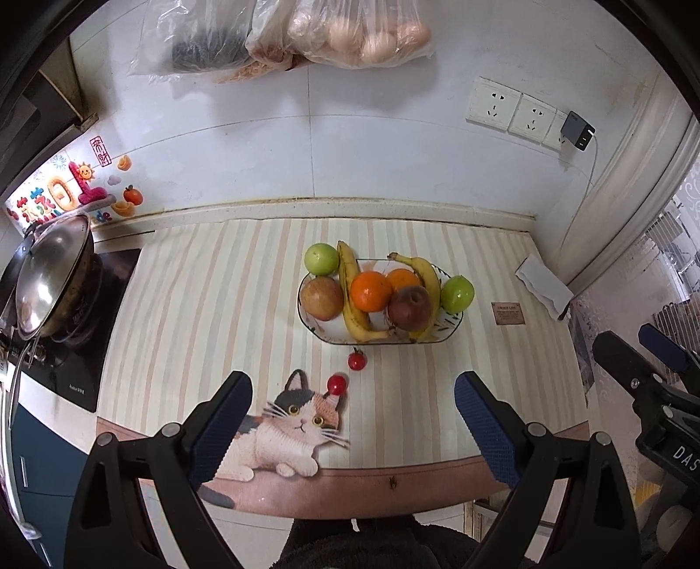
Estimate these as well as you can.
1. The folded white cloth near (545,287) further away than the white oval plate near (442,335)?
yep
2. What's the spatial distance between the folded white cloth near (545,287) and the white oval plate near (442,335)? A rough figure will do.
300 millimetres
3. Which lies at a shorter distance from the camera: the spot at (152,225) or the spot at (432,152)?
the spot at (432,152)
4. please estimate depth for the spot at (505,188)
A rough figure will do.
495 millimetres
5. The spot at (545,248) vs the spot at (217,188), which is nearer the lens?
the spot at (217,188)
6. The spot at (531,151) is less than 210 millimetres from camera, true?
nope
